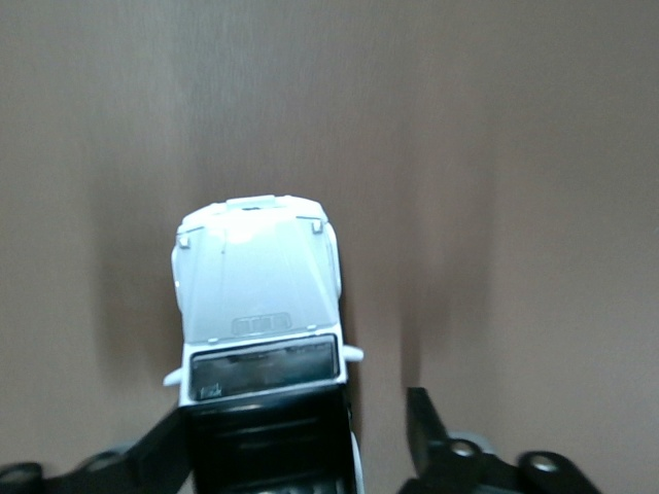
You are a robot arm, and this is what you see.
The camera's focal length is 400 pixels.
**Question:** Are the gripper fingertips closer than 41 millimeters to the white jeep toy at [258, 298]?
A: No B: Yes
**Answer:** A

